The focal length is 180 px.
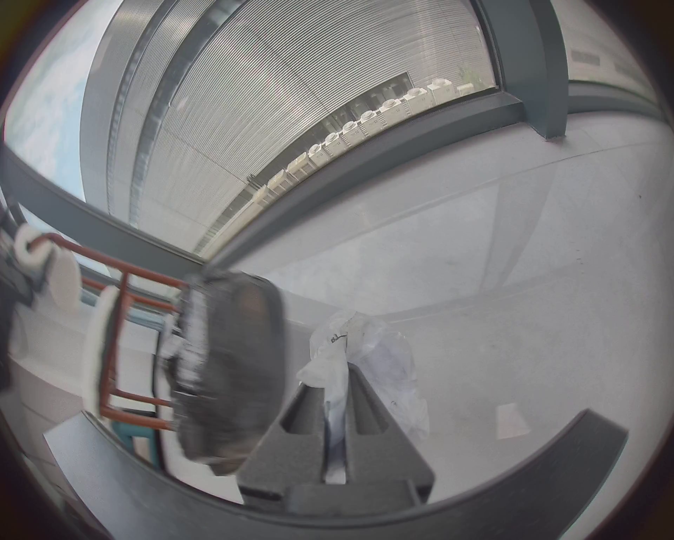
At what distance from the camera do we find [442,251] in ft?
0.867

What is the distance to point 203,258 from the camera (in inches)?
34.99

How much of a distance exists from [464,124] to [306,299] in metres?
0.509

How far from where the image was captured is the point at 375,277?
0.325 metres

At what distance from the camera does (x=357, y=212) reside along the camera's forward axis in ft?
1.342

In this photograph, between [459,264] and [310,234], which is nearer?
[459,264]

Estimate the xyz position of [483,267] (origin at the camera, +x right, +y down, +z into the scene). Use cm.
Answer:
(21.1, -0.5, 21.6)

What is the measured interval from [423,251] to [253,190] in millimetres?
543

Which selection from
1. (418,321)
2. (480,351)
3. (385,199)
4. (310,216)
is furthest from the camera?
(310,216)

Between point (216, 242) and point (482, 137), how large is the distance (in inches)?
40.50

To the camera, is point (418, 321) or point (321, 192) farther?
point (321, 192)

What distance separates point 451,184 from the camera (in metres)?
0.282

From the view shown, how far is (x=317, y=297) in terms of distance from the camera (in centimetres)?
39.0

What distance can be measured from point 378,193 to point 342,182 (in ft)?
0.322

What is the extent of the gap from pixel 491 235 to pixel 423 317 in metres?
0.164

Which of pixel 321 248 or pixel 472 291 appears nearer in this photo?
pixel 472 291

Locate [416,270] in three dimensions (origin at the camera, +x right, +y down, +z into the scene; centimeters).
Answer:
(13.0, 0.1, 28.3)

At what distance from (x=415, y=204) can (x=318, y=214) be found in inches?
10.33

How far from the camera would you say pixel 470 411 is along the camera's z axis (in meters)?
0.159

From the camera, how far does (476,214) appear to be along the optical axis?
0.241m

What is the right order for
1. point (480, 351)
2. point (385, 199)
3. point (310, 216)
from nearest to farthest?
point (480, 351) → point (385, 199) → point (310, 216)

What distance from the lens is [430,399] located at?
0.199 meters

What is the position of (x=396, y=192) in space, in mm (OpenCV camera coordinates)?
(127, -166, 358)
